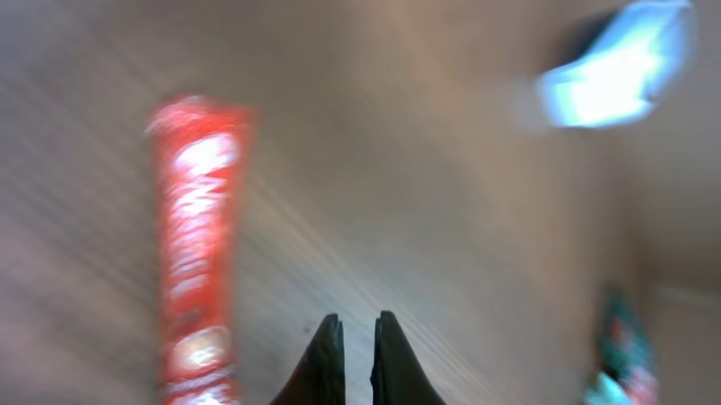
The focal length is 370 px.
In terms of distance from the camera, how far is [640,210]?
639mm

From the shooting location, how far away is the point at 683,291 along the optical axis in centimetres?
89.1

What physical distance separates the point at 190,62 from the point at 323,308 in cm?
14.1

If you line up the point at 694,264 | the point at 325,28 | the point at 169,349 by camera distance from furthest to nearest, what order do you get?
1. the point at 694,264
2. the point at 325,28
3. the point at 169,349

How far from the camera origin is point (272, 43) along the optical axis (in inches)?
6.99

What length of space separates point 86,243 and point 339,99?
0.447 feet

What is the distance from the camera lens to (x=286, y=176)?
0.19 meters

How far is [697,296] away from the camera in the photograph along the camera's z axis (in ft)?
2.89

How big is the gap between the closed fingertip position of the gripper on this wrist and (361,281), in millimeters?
129

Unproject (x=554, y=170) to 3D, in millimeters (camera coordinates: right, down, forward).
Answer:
(210, -36, 396)

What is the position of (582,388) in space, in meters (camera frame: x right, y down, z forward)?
(0.310, 0.260, 0.507)

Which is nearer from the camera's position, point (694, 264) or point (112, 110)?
point (112, 110)

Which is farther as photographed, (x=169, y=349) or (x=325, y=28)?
(x=325, y=28)

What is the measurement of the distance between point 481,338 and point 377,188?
0.18 meters

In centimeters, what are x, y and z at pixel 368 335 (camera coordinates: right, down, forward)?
(0.5, 8.4, 23.1)

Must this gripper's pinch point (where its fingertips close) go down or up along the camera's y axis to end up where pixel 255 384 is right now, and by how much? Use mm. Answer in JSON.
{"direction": "down", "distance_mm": 57}

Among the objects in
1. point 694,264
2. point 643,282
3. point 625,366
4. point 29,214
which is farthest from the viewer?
point 694,264

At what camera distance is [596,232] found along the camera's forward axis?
1.637 feet

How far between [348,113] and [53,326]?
6.40 inches

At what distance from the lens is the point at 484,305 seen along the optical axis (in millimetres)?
319

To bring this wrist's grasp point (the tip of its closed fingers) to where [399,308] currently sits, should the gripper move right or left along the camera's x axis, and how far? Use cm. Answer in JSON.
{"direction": "right", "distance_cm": 2.6}

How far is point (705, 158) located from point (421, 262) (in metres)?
0.64

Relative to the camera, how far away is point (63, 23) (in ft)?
0.42

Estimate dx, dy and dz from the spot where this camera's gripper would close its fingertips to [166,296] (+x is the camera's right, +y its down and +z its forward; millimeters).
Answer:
(-82, 6, 58)

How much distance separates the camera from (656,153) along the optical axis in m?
0.64

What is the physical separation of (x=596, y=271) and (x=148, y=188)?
1.843 ft
